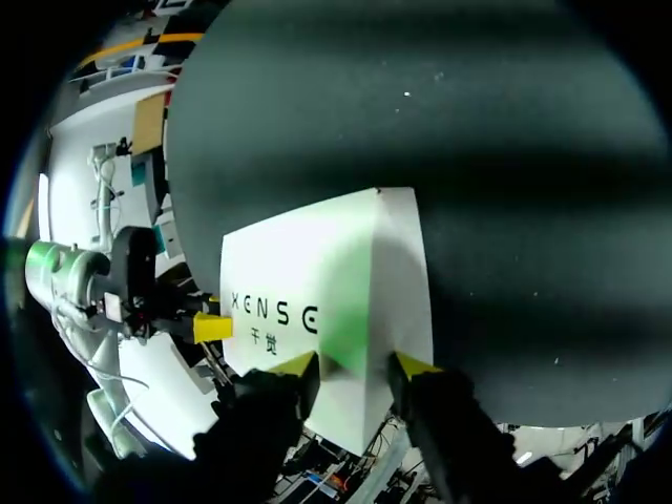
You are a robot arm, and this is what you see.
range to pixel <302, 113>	6 in
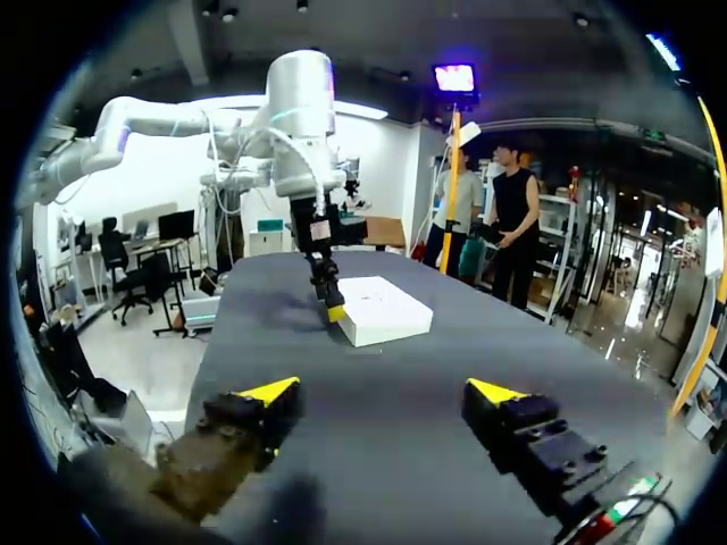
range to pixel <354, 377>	11 in
